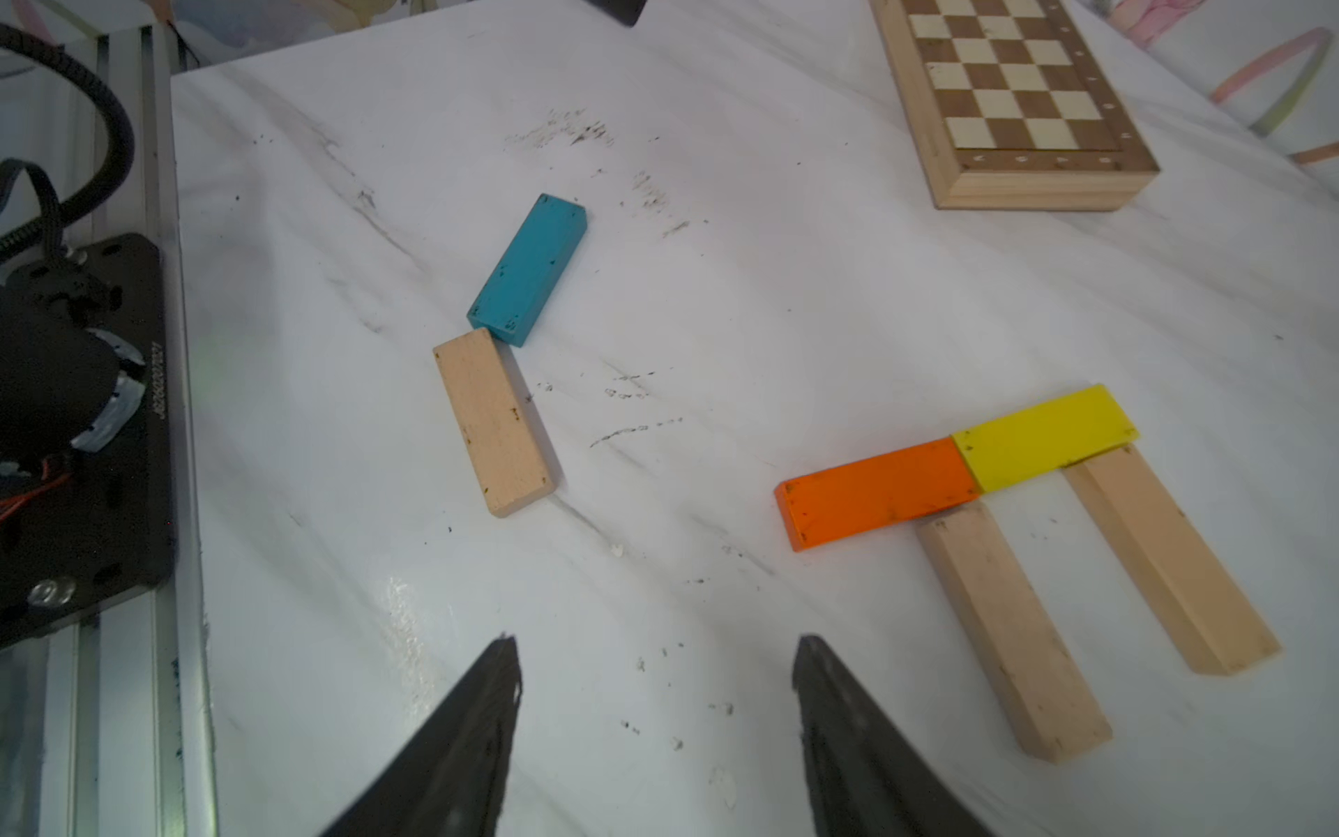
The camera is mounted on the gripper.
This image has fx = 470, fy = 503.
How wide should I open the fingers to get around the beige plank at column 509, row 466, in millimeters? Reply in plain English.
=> The width across the beige plank at column 509, row 466 works out to 30 millimeters.
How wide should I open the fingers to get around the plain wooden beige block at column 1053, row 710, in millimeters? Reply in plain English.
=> The width across the plain wooden beige block at column 1053, row 710 works out to 34 millimeters.
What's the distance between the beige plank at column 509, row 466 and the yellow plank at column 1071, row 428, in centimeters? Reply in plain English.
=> The straight-line distance between the beige plank at column 509, row 466 and the yellow plank at column 1071, row 428 is 27.9 centimeters.
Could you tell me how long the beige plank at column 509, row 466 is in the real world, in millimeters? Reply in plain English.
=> The actual length of the beige plank at column 509, row 466 is close to 93 millimeters.
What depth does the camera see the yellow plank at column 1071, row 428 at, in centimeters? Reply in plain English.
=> Along the camera's viewing axis, the yellow plank at column 1071, row 428 is 23.5 centimeters out.
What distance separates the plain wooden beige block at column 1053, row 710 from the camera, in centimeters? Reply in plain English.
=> The estimated depth of the plain wooden beige block at column 1053, row 710 from the camera is 18.7 centimeters.
